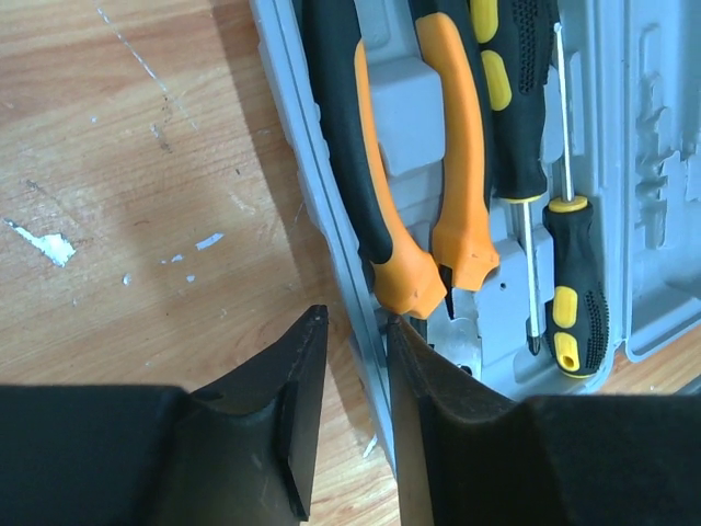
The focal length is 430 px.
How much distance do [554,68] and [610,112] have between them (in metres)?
0.031

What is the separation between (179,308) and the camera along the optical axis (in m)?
0.136

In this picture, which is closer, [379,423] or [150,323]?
[150,323]

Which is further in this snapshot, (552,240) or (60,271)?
(552,240)

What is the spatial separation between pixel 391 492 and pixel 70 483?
0.196 meters

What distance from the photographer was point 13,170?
0.356 ft

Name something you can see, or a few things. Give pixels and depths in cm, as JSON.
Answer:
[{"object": "orange-and-black pliers", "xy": [466, 164], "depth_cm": 14.0}]

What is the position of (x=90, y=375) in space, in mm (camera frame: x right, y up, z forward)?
(-82, -33, 130)

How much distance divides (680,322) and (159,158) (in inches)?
10.21

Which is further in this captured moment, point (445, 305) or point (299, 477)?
point (445, 305)

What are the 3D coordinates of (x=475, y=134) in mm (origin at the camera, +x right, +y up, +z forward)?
(38, 42, 135)

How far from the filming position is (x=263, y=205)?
138 millimetres

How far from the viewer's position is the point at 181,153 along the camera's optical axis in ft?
0.406

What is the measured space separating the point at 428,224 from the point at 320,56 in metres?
0.069

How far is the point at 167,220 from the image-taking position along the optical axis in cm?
12.7

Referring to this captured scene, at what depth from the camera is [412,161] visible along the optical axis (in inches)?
5.23

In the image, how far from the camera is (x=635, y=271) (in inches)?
8.57

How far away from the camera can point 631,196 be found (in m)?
0.176
